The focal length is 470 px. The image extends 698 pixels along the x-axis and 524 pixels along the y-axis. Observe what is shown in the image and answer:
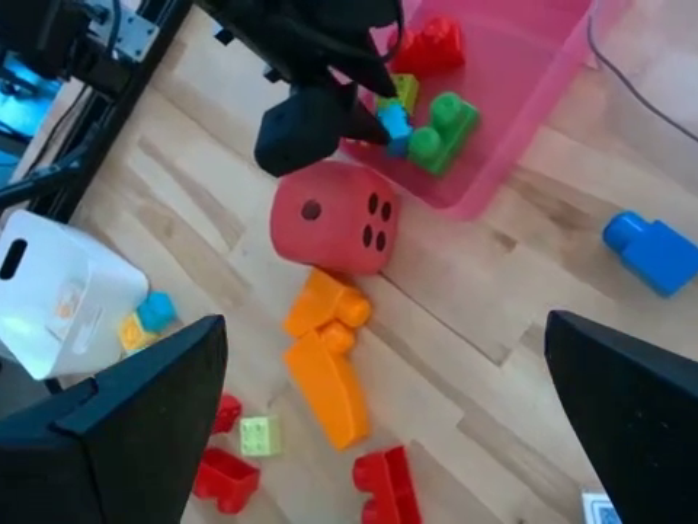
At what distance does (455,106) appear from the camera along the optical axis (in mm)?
371

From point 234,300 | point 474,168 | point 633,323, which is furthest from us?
point 234,300

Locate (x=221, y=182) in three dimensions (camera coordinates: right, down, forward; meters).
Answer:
(-0.142, -0.089, 0.531)

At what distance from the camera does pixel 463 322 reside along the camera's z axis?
1.237 feet

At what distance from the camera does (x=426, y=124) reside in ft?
1.385

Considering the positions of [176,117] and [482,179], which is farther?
[176,117]

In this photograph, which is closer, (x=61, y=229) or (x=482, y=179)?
(x=482, y=179)

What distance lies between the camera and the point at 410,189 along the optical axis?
419 mm

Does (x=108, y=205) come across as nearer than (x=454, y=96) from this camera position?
No

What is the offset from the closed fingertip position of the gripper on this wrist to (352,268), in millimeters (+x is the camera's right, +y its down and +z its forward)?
(-9, -13, 269)

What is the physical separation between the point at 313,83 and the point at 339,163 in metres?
0.074

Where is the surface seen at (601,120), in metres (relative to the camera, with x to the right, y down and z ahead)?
(0.191, -0.108, 0.354)

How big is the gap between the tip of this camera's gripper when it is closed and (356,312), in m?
0.289

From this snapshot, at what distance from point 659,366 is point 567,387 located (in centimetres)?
2.9

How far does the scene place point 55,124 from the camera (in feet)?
2.357

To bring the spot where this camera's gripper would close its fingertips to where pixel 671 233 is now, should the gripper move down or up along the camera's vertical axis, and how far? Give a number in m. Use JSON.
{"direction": "up", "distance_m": 0.036}

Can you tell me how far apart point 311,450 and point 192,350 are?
1.199 ft

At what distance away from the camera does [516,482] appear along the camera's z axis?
0.338 metres

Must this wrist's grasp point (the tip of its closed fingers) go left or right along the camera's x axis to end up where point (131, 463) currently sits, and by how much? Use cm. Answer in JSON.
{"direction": "left", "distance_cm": 4.3}

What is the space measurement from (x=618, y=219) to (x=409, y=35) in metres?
0.229

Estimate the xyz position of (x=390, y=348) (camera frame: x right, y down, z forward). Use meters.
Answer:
(0.035, 0.073, 0.402)

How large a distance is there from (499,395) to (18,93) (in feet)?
9.251

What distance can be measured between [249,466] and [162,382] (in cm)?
41.0

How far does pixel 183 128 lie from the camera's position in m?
0.580

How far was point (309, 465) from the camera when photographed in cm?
41.8

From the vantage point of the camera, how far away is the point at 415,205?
1.359ft

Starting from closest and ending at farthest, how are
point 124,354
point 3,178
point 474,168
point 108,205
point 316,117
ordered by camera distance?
1. point 316,117
2. point 474,168
3. point 124,354
4. point 108,205
5. point 3,178
